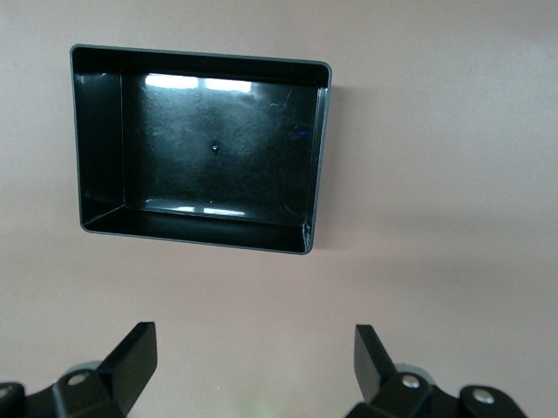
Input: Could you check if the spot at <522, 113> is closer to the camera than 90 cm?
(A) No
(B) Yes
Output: (B) Yes
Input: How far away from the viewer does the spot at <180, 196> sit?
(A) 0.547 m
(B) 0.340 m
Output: (A) 0.547 m
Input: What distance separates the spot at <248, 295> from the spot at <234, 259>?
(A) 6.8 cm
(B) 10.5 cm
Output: (A) 6.8 cm
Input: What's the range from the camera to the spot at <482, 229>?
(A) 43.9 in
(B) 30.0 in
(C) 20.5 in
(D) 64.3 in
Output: (C) 20.5 in
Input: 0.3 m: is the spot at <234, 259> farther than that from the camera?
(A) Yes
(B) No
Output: (A) Yes
